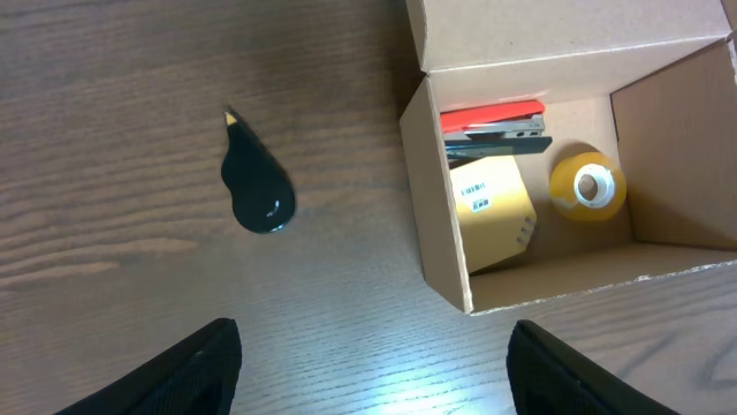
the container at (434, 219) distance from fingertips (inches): 6.0
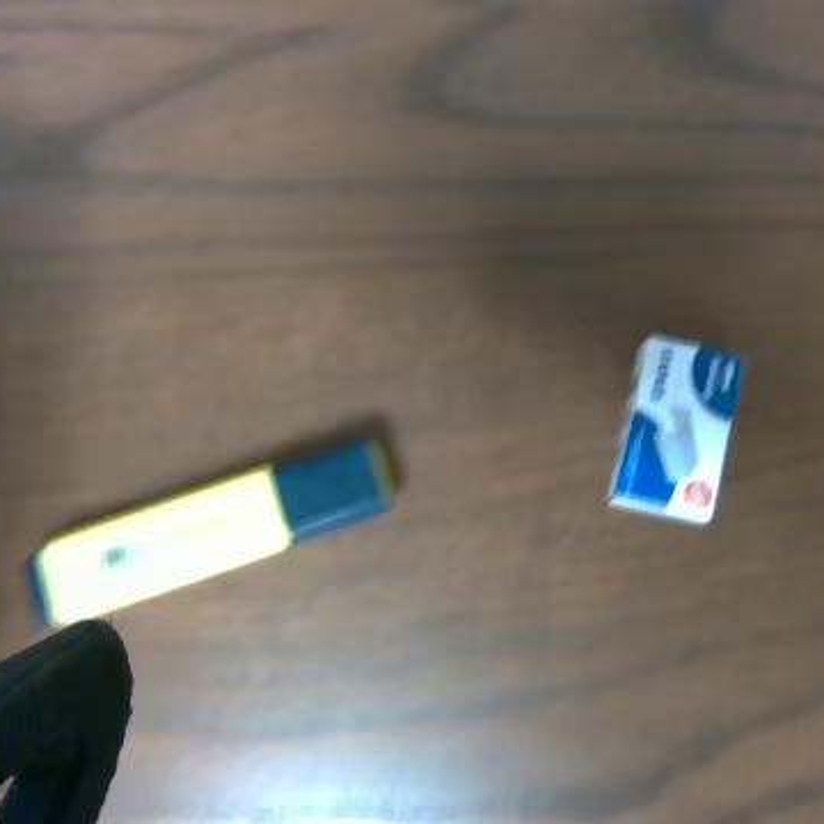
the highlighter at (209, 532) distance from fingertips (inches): 6.1
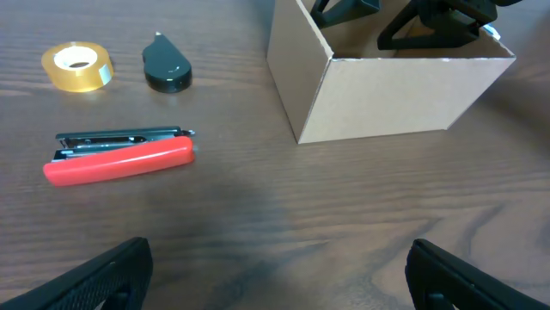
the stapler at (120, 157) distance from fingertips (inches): 6.5
